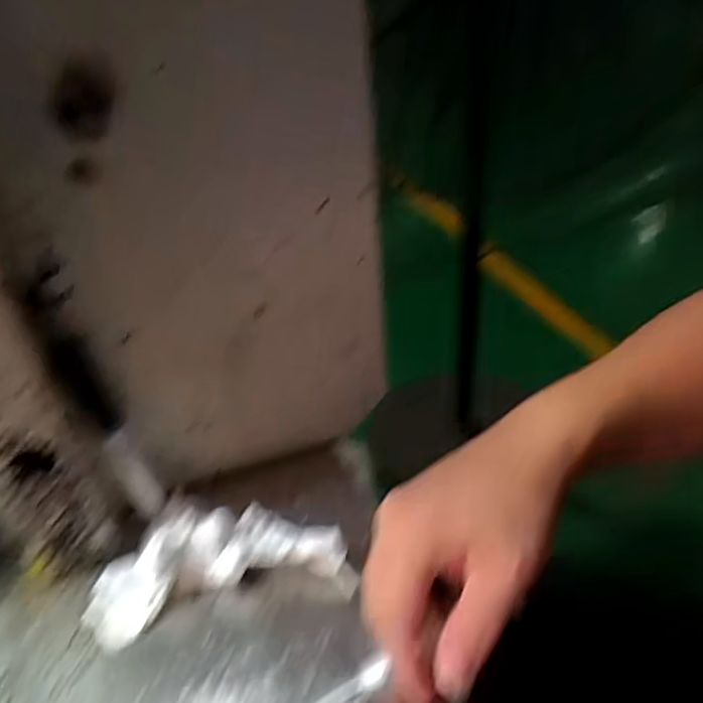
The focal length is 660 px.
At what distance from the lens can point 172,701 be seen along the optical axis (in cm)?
33.9

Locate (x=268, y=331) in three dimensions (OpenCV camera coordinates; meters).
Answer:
(-0.051, -0.012, 0.404)

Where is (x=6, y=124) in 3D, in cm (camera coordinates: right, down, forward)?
(-15.0, -9.9, 28.9)

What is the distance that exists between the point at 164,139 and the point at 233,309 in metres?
0.110

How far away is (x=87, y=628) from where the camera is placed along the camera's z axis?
0.368 metres

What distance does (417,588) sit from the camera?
29.1 cm

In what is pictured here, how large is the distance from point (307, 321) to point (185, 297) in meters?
0.075

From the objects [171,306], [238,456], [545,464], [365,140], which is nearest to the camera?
[545,464]

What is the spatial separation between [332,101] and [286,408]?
21.0 centimetres

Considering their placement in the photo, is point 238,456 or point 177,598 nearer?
point 177,598

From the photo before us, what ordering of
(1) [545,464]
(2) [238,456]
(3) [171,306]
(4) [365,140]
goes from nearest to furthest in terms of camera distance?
(1) [545,464], (4) [365,140], (3) [171,306], (2) [238,456]

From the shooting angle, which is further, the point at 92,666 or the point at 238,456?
the point at 238,456

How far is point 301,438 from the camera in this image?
1.499 ft

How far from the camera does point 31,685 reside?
0.350 meters

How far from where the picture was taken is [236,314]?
390 millimetres

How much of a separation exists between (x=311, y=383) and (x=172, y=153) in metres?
0.177

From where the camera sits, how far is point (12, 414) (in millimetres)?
325

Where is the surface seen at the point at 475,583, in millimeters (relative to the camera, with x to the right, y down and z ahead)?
(54, 100, 287)

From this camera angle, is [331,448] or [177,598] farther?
[331,448]

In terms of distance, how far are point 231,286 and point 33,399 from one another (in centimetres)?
11.8

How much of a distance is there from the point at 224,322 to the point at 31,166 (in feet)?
0.433

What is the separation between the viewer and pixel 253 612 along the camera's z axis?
0.382 metres

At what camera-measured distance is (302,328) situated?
409mm
